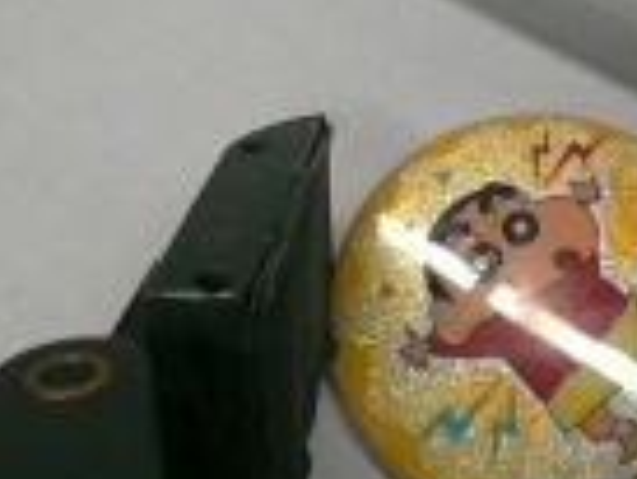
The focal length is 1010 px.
1. Which is nearer to us in this shot, the spot at x=99, y=234 or the round badge at x=532, y=323?
1: the round badge at x=532, y=323
2: the spot at x=99, y=234
1
2. how far the spot at x=76, y=151 from the round badge at x=532, y=323
1: 5.9 cm
2: 9.9 cm
1
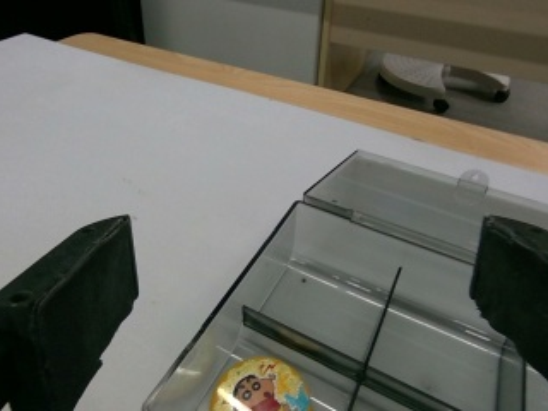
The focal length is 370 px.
3. Which is nearer to us in this shot, the hinged lid flipped open at x=418, y=206 or the small round yellow badge at x=261, y=387?
1: the small round yellow badge
2: the hinged lid flipped open
1
4. how far the spot at x=423, y=62 from the hinged lid flipped open at x=418, y=206
1: 314.0 cm
2: 178.2 cm
3: 57.4 cm
4: 101.1 cm
2
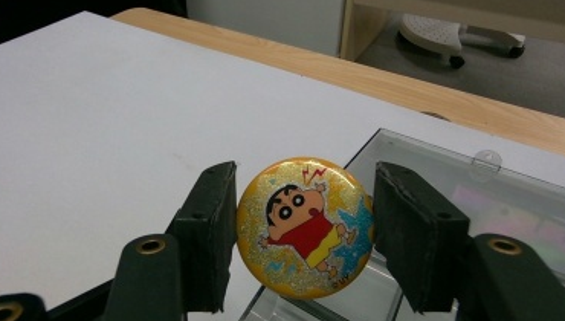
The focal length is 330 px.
5. Which is nearer to us in this shot, the spot at x=96, y=217 or the spot at x=431, y=37?
1: the spot at x=431, y=37
2: the spot at x=96, y=217
2
6. how far the spot at x=431, y=37 from the round yellow badge at x=304, y=228
1: 177.8 cm
2: 285.3 cm
1
